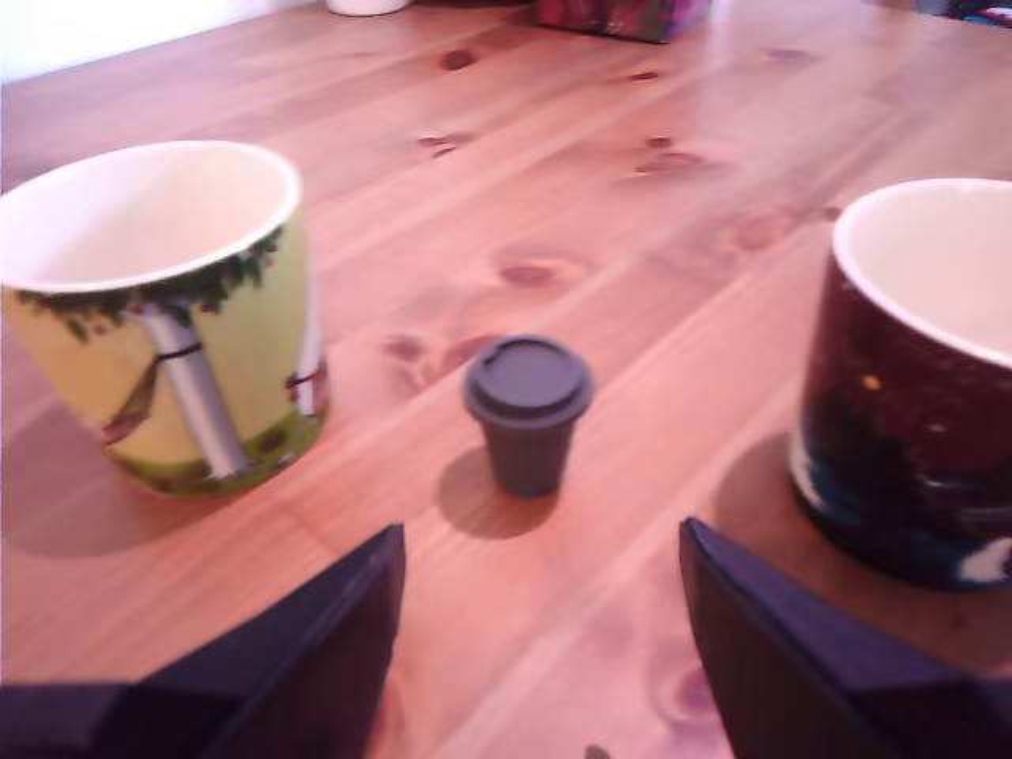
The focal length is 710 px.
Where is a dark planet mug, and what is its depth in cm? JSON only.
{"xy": [902, 443], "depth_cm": 16.0}
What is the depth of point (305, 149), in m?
0.405
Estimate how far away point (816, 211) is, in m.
0.336
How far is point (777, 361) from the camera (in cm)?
25.7
